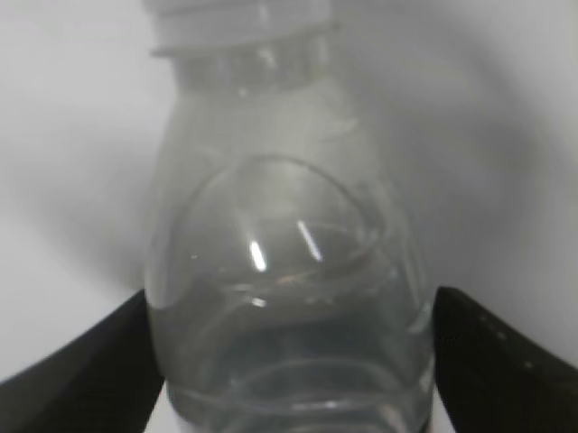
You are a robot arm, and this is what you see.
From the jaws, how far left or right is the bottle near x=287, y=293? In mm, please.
Left by 3 millimeters.
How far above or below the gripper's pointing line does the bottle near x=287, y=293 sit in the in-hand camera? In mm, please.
Up by 7 millimeters.
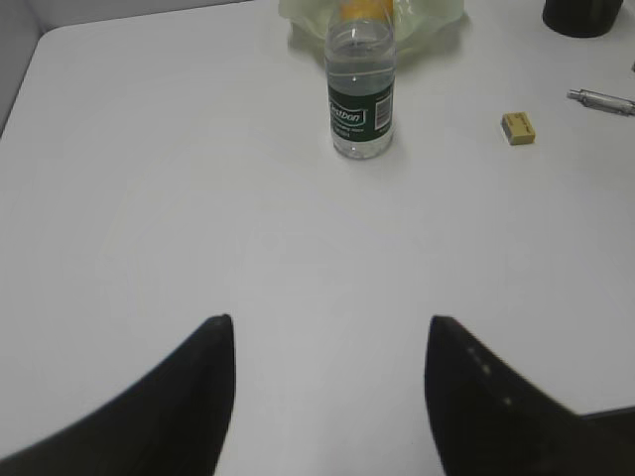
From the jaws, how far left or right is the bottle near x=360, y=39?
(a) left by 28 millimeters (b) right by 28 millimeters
(b) right by 28 millimeters
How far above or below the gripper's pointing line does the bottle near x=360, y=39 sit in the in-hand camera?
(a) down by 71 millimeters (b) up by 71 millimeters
(b) up by 71 millimeters
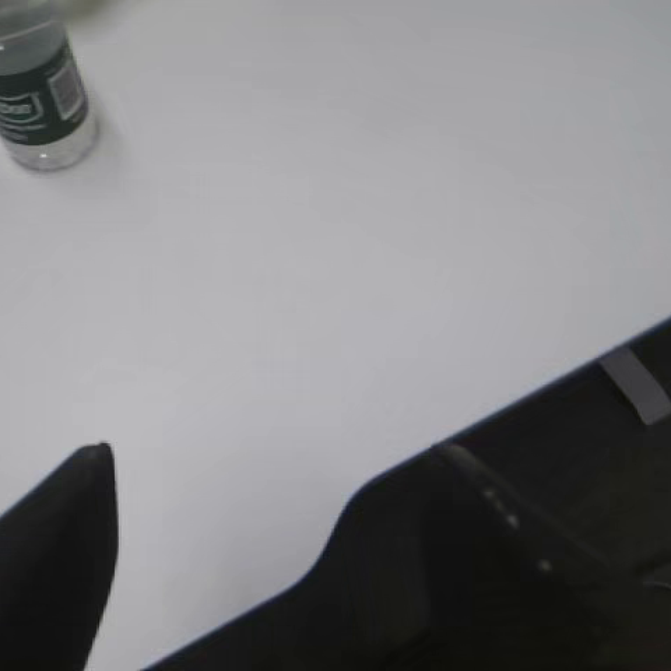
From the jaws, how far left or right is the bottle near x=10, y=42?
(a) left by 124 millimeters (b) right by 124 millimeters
(a) left by 124 millimeters
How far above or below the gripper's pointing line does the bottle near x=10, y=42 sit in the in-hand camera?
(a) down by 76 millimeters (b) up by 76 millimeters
(b) up by 76 millimeters
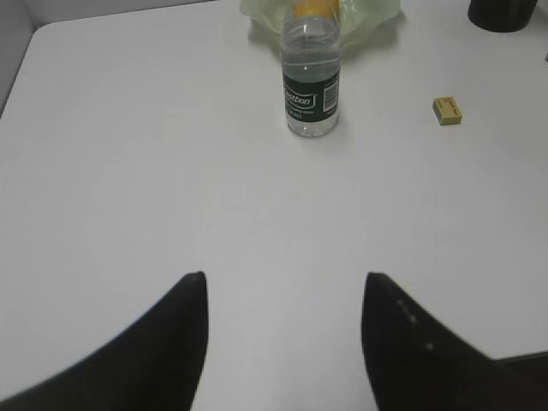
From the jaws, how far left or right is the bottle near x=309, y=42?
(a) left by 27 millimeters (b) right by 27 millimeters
(b) right by 27 millimeters
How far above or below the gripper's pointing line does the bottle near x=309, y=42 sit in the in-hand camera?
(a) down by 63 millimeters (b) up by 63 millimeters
(b) up by 63 millimeters
